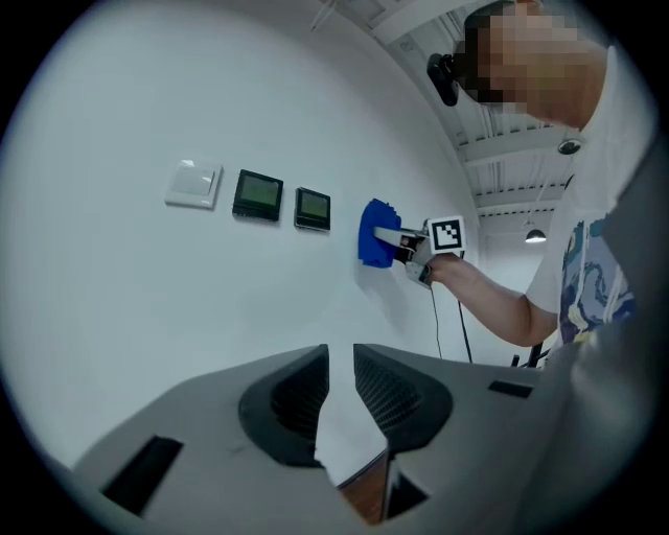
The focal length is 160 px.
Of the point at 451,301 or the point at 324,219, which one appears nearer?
the point at 324,219

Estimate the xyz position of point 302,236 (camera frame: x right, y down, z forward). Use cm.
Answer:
(-7.1, -6.5, 33.1)

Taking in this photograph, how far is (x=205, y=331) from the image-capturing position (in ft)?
0.705

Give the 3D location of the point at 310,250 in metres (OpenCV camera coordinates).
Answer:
(-0.055, -0.037, 0.342)

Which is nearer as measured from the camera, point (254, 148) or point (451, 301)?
point (254, 148)

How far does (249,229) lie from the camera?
0.266 meters

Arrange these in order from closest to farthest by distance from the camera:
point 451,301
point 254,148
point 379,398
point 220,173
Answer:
point 379,398
point 220,173
point 254,148
point 451,301

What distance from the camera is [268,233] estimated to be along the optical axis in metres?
0.288

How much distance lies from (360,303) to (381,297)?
0.307 ft

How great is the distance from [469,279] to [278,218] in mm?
401

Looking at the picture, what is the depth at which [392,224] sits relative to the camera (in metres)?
0.356

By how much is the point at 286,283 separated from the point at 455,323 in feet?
4.507

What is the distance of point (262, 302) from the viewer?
10.97 inches

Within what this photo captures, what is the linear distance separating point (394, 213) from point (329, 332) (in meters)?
0.324

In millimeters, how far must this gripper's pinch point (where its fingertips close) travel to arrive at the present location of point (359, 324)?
333

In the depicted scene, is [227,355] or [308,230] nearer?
[227,355]

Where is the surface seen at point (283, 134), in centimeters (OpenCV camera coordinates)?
(-12.2, -31.2, 29.6)

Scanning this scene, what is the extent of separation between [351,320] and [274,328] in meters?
0.202

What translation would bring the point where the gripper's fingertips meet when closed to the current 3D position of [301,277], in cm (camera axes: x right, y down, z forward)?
(-8.0, -3.1, 21.8)

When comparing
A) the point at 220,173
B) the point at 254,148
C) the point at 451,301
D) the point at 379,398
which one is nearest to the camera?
the point at 379,398

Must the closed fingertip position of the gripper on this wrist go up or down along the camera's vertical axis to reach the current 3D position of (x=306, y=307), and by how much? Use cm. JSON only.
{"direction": "down", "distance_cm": 3.5}

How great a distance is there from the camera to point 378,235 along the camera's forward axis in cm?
35.7

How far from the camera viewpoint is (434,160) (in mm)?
983

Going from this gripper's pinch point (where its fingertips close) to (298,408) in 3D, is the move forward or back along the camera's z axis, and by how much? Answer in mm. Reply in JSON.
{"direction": "back", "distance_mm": 43}

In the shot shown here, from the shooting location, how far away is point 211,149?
0.689ft

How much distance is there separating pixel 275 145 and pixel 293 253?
0.247m

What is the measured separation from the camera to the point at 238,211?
0.246m
